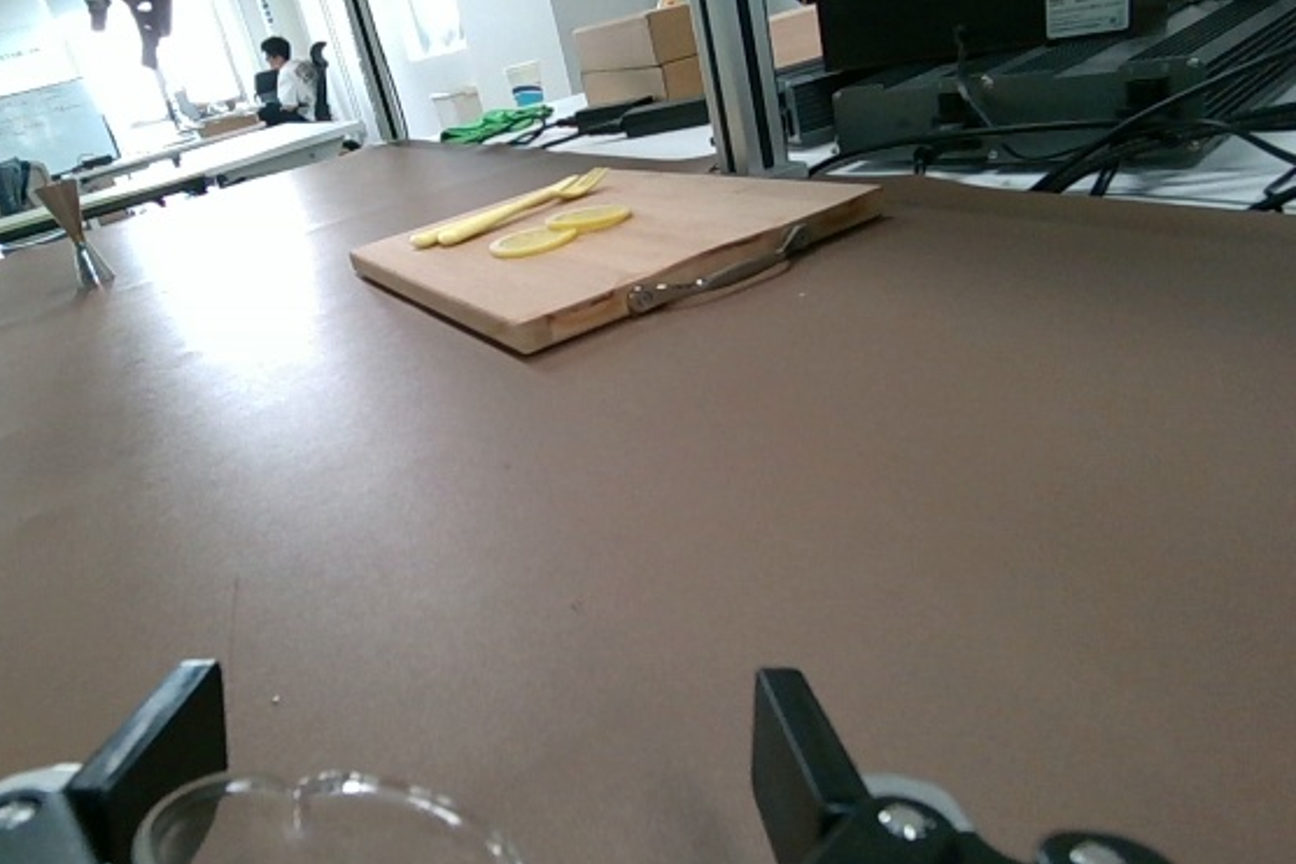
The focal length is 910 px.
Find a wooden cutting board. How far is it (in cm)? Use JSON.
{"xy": [693, 227], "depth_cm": 53.3}
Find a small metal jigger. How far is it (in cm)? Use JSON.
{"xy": [61, 196], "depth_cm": 92.6}
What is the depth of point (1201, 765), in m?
0.160
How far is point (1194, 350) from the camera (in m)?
0.296
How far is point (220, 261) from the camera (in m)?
0.932
